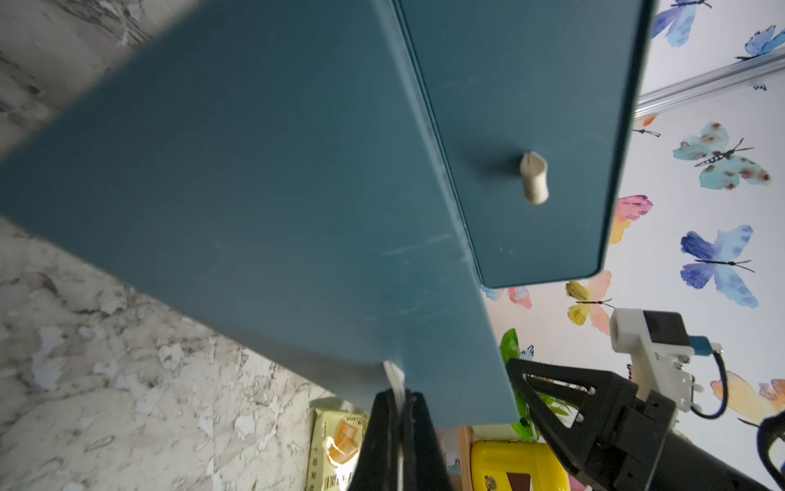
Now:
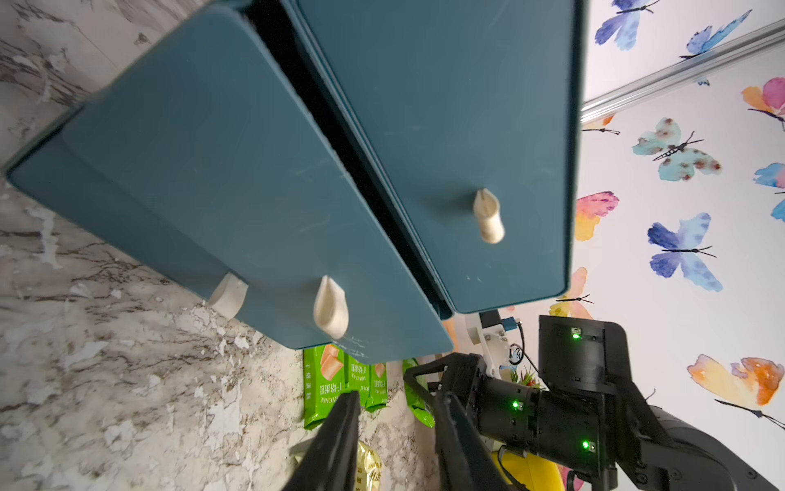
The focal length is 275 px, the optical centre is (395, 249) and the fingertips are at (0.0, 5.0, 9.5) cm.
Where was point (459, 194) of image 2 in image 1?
[505, 157]
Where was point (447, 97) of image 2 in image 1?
[507, 51]
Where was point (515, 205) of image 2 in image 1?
[562, 169]
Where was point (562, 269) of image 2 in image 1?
[597, 248]
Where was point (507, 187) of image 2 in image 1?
[555, 150]
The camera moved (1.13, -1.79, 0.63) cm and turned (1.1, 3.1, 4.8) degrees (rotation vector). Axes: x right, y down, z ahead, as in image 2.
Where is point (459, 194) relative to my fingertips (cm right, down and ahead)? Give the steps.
Same point in image 1: (505, 157)
Lens distortion: small
Without the rotation = (505, 157) rotated by (-1.1, -3.1, -4.8) degrees = (480, 156)
Parallax in y = 156 - 194 = -38 px
Pixels from centre = 156 - 249 = -93 px
Depth = (focal length * move down - pixels from centre * move ahead) / parallax = (275 * (-1.79) - (-93) * 0.63) / (-38) = (-492.25 - (-58.59)) / (-38) = -433.66 / (-38) = 11.4 cm
Right of the camera ≈ 2.7 cm
Down from the camera ≈ -2.1 cm
From the fingertips = (right, down, depth) - fingertips = (2.7, -2.1, 11.4) - (0.0, 5.0, 9.5) = (2.7, -7.1, 1.9) cm
Between the fingers? no
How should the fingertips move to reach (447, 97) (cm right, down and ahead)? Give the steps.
Same point in image 1: (507, 51)
Lens distortion: small
Without the rotation = (507, 51) rotated by (-1.1, -3.1, -4.8) degrees = (473, 55)
Parallax in y = 55 - 97 = -42 px
Pixels from centre = 55 - 249 = -194 px
Depth = (focal length * move down - pixels from centre * move ahead) / parallax = (275 * (-1.79) - (-194) * 0.63) / (-42) = (-492.25 - (-122.22)) / (-42) = -370.03 / (-42) = 8.8 cm
Right of the camera ≈ 1.6 cm
Down from the camera ≈ -4.6 cm
From the fingertips = (right, down, depth) - fingertips = (1.6, -4.6, 8.8) - (0.0, 5.0, 9.5) = (1.6, -9.6, -0.7) cm
Between the fingers? no
